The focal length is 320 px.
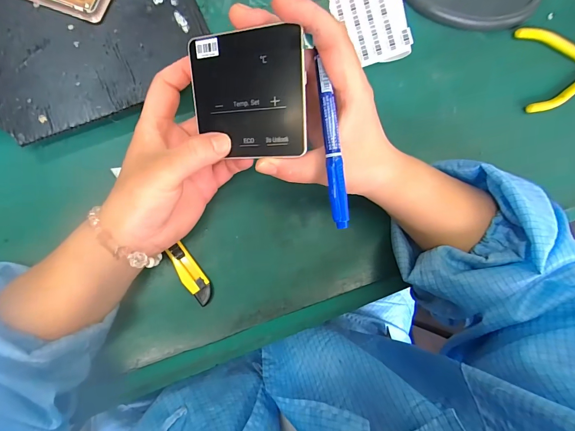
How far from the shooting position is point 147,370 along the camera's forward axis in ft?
0.90

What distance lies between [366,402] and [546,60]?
0.41 meters

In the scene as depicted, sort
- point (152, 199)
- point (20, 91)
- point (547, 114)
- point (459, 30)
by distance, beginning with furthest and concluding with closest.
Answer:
point (547, 114) → point (459, 30) → point (20, 91) → point (152, 199)

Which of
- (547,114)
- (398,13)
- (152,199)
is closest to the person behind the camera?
(152,199)

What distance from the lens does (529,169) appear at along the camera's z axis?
561mm

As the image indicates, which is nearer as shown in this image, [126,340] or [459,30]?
[126,340]

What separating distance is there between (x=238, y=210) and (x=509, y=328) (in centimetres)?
24.3

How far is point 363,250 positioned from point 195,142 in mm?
193

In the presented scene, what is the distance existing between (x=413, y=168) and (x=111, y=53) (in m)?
0.28

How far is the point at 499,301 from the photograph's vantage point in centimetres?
25.9

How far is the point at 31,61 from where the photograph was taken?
0.879 ft

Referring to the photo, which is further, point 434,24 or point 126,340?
point 434,24

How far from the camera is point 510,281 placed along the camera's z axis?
0.24 meters

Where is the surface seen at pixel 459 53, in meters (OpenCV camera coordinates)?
(0.180, -0.171, 0.353)

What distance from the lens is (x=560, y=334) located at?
0.788ft

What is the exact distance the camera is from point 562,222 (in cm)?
26.9

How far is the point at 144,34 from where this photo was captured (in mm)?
285

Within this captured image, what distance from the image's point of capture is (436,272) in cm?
26.1

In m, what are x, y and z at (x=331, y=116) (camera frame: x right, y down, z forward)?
(0.028, -0.064, 0.210)

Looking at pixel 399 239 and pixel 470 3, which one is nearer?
pixel 399 239

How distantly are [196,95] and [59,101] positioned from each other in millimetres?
141

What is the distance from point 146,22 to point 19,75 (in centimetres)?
11.9

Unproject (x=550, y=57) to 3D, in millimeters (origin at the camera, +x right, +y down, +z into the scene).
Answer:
(289, -174, 376)
